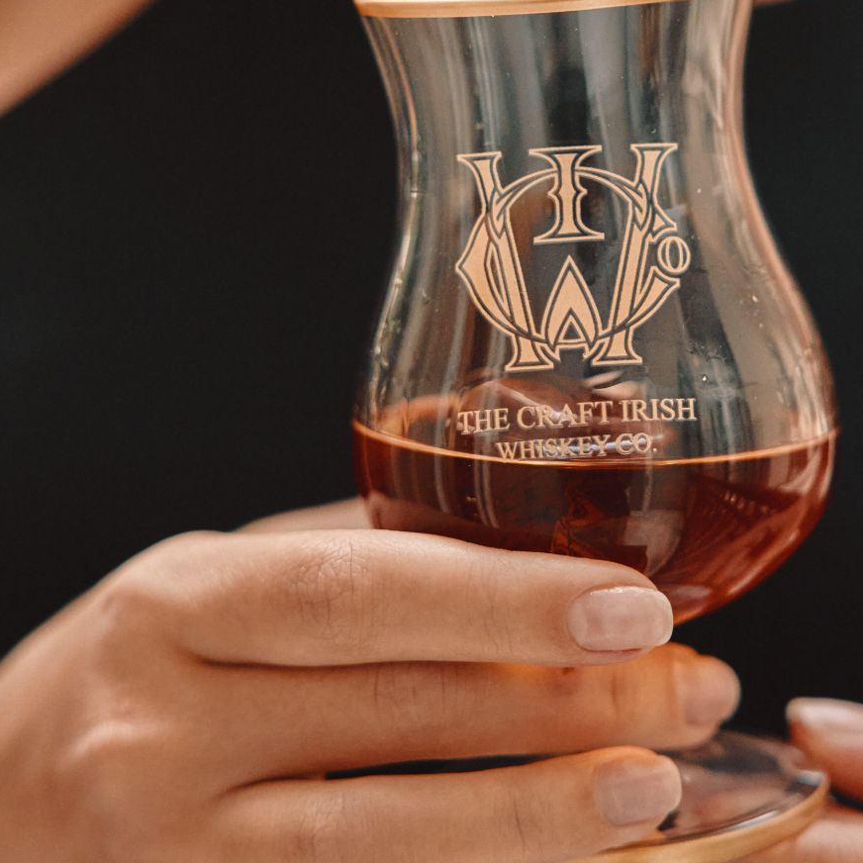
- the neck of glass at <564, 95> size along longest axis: 0.044 meters
